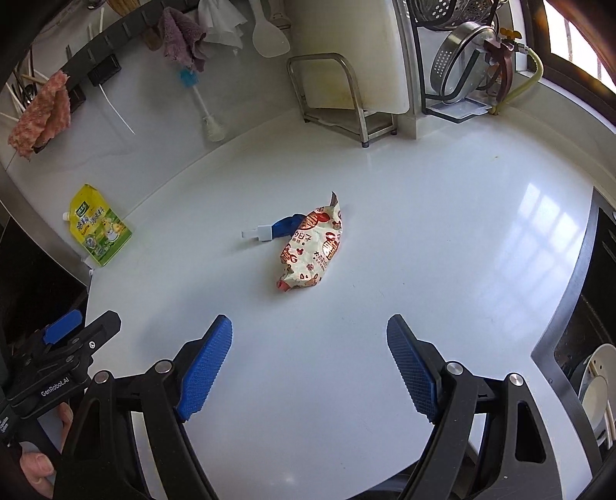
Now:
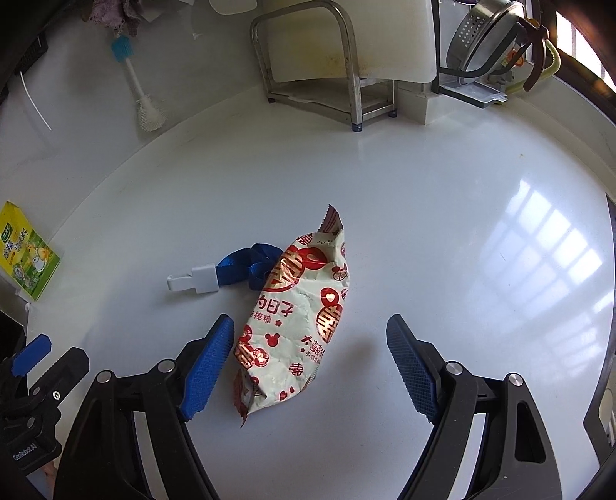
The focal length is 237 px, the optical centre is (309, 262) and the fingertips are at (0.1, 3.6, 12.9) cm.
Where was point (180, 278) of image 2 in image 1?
[249, 231]
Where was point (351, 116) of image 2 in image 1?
[360, 136]
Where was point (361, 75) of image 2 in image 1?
[364, 108]
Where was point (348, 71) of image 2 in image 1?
[355, 106]
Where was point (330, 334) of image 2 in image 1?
[329, 255]
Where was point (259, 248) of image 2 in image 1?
[296, 216]
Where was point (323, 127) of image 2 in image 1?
[342, 144]
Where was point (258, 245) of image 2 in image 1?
[296, 214]
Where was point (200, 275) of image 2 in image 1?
[262, 229]
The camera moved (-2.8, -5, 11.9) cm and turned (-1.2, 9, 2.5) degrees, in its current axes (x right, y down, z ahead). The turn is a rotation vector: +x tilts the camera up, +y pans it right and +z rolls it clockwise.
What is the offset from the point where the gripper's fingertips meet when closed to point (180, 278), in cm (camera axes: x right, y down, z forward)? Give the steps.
Same point in image 1: (249, 231)
Lens distortion: too large to triangulate
Estimated depth ≈ 14.3 cm
Right of the camera ≈ -8.7 cm
Down from the camera ≈ 1.1 cm
From the fingertips = (right, down, depth) - fingertips = (-8.7, 1.1, 14.3) - (0.1, 3.6, 12.9) = (-8.8, -2.5, 1.4) cm
Between the fingers? no
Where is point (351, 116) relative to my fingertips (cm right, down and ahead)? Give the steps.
Same point in image 1: (360, 136)
Lens distortion: large, but it has little effect on this depth
Corrected for the turn = (360, 136) rotated by (1.2, -9, -2.5) degrees = (317, 131)
Disparity in x = 317 - 351 = -34 px
Pixels from centre = 317 - 309 = 8 px
Depth = (focal length × move right - pixels from centre × move ahead) / disparity = (237 × (-2.8) - 8 × 11.9) / (-34) = (-663.6 - 95.2) / (-34) = -758.8 / (-34) = 22.3 cm
Right of the camera ≈ 4.7 cm
Down from the camera ≈ -16.2 cm
From the fingertips = (right, down, depth) - fingertips = (4.7, -16.2, 22.3) - (0.1, 3.6, 12.9) = (4.6, -19.8, 9.4) cm
Between the fingers? no
